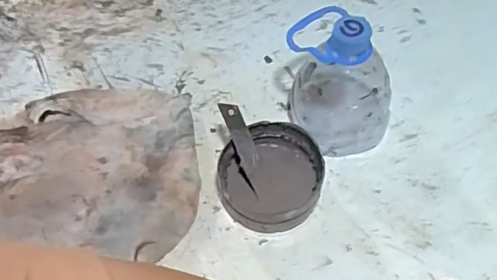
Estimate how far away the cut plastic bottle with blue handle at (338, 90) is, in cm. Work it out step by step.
Edges: (337, 6), (337, 156)
Actual size ≈ 13.8 cm
Size in pixels = 156 - 6 = 150 px
Focal length ≈ 500 px
Distance from the camera = focal length * actual size / size in pixels = 500 * 13.8 / 150 = 46.0 cm
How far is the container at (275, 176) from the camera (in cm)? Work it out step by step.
Edges: (269, 121), (269, 232)
Actual size ≈ 9.9 cm
Size in pixels = 232 - 121 = 111 px
Distance from the camera = focal length * actual size / size in pixels = 500 * 9.9 / 111 = 44.6 cm
